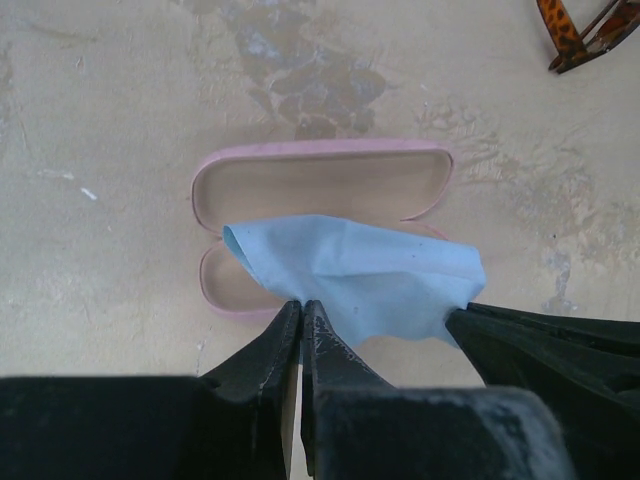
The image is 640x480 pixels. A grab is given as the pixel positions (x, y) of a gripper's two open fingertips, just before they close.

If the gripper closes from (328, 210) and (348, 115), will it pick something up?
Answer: Yes

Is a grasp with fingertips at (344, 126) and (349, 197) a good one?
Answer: Yes

